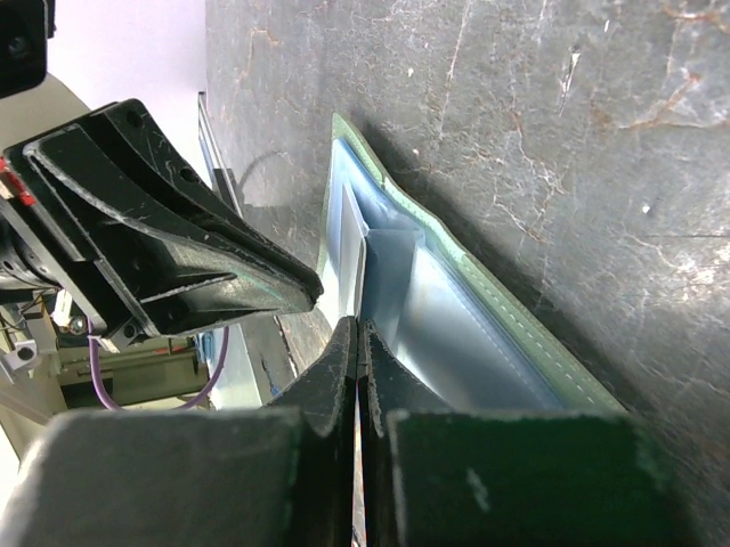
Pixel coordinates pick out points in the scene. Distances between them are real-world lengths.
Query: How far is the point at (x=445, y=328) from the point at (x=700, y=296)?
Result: 2.6 inches
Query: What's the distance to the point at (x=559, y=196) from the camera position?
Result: 3.9 inches
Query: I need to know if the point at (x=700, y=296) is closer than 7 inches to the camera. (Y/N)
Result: Y
